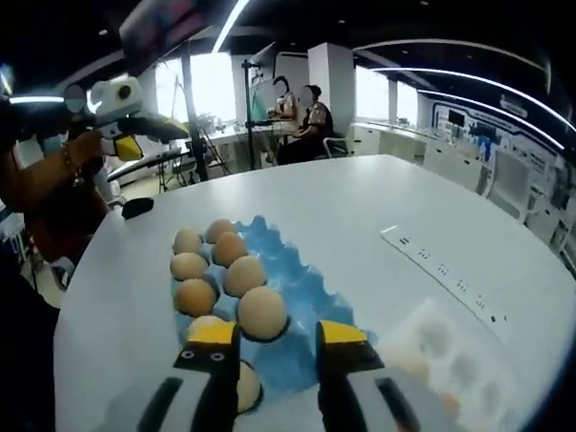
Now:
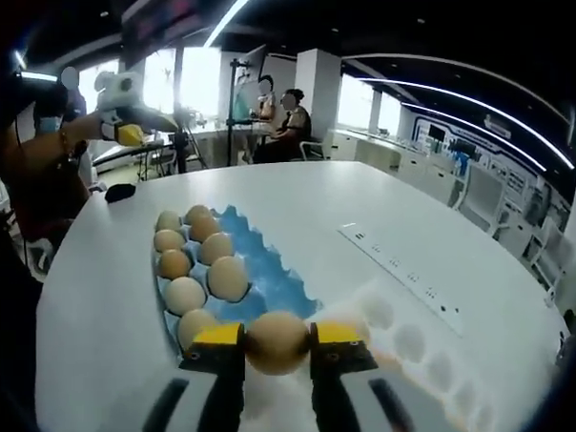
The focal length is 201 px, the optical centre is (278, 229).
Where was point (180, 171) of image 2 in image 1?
[201, 178]
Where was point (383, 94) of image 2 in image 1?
[399, 83]
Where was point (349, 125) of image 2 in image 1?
[369, 117]
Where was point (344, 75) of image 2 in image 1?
[357, 67]
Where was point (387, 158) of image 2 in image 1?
[411, 148]
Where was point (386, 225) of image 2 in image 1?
[428, 225]
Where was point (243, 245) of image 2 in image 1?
[277, 264]
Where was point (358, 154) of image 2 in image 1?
[381, 146]
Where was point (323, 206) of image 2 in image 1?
[360, 207]
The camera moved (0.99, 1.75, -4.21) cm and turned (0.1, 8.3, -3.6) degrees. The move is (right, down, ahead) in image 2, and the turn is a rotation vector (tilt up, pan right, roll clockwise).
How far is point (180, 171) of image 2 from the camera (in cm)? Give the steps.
Match in image 1: (201, 178)
Lens distortion: too large to triangulate
Depth by eye ≈ 74.7 cm
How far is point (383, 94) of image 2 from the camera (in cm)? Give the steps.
Match in image 1: (399, 83)
Lens distortion: too large to triangulate
Depth by eye ≈ 462.7 cm
